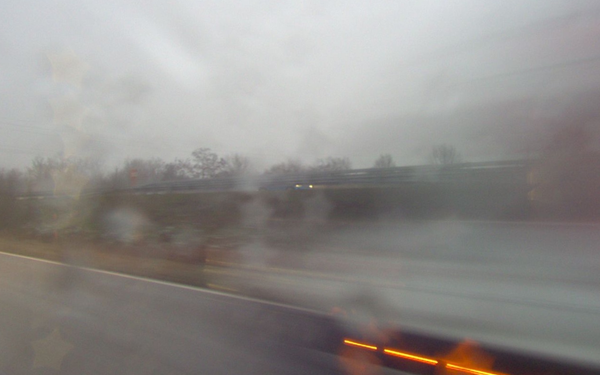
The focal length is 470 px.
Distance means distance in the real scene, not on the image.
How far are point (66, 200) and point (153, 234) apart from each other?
20898 millimetres

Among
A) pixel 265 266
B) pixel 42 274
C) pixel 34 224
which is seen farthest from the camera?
pixel 34 224

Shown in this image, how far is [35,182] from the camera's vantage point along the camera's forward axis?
4241 cm

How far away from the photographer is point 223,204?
2580 centimetres

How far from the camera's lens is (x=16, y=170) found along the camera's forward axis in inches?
1631

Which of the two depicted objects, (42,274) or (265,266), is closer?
(42,274)

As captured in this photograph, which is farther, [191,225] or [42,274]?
[191,225]

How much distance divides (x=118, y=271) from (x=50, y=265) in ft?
7.62

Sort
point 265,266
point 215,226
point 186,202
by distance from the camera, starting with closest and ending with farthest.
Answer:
1. point 265,266
2. point 215,226
3. point 186,202

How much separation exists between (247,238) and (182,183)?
33.6ft

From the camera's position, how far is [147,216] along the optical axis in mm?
29385

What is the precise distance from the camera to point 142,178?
3681cm

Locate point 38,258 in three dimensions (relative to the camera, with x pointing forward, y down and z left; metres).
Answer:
(13.23, 1.98, 7.47)

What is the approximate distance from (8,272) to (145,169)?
1057 inches

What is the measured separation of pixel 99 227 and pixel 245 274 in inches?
860

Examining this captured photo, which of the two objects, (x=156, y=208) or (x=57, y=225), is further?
(x=57, y=225)

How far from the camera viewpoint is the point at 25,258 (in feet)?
43.6

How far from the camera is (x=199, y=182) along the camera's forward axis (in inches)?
1161

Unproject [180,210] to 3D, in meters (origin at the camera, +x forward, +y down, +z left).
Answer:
(27.81, 1.34, 7.14)

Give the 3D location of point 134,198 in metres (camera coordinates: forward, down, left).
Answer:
(33.03, 0.78, 11.73)

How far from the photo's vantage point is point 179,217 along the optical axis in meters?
27.1

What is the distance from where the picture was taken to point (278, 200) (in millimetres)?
23372

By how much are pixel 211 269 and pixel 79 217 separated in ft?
86.2
